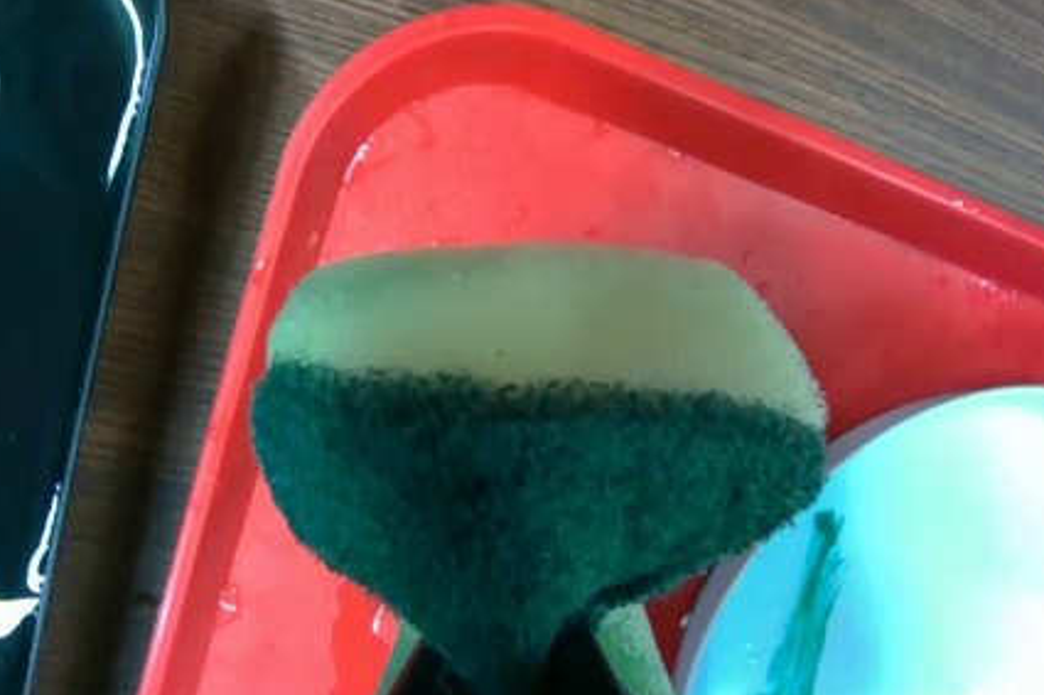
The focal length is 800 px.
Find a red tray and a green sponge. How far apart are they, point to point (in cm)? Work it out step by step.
Red tray: at (502, 128), depth: about 18.1 cm
Green sponge: at (541, 416), depth: about 6.8 cm
Difference in the image plane: about 5.8 cm
Depth difference = 18.1 - 6.8 = 11.3 cm
Distance = sqrt(difference in the image plane^2 + depth difference^2) = sqrt(5.8^2 + 11.3^2) = 12.7 cm
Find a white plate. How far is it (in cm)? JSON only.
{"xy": [1005, 492], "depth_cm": 24.8}
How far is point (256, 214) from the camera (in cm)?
17.5
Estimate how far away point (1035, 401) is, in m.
0.233
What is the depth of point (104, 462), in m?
0.180
